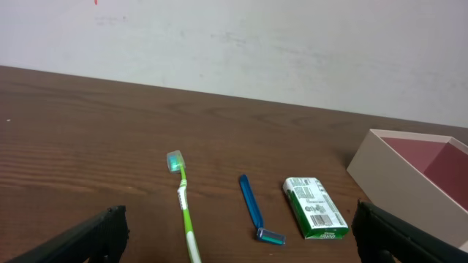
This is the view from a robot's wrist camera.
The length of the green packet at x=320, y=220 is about 3in.
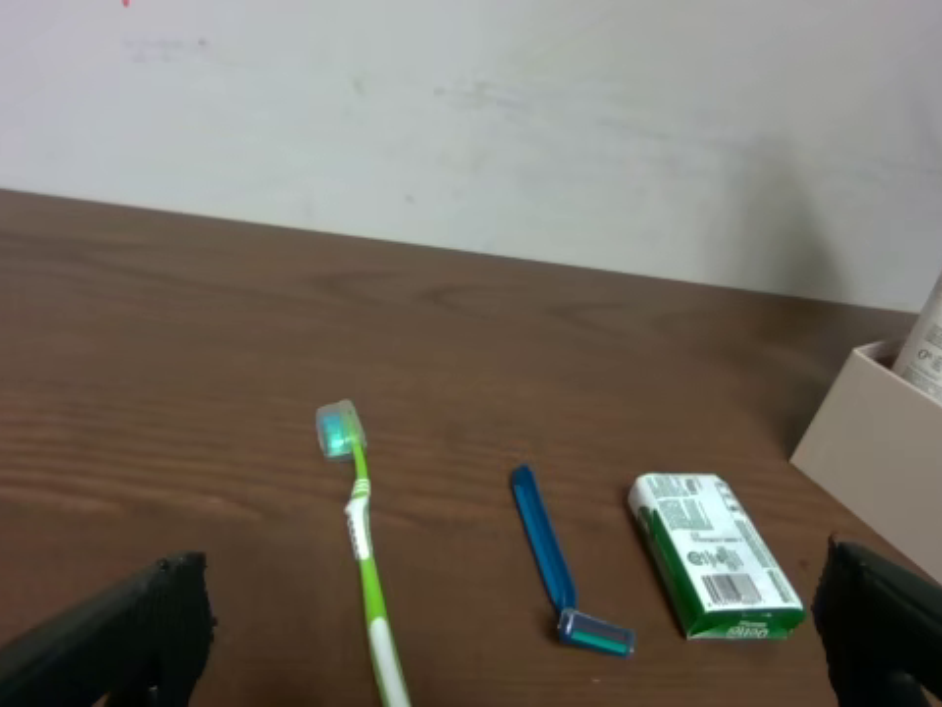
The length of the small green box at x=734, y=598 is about 3in.
